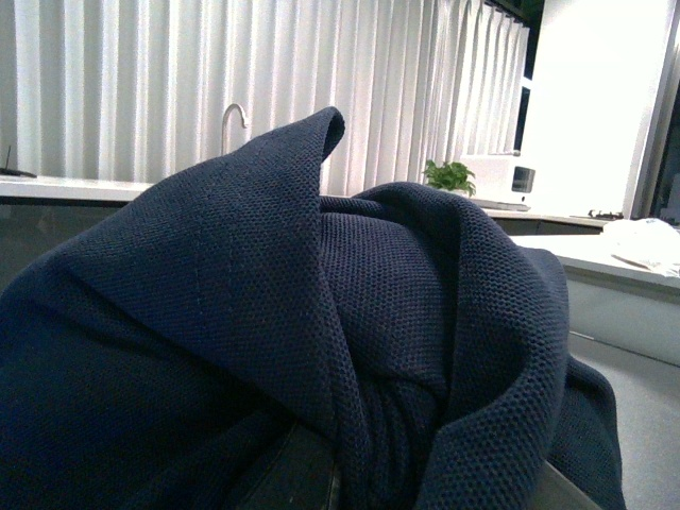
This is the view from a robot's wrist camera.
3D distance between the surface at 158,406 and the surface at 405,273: 5.5cm
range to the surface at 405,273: 8.0cm
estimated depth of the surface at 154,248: 7.9cm
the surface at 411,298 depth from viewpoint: 7.7cm
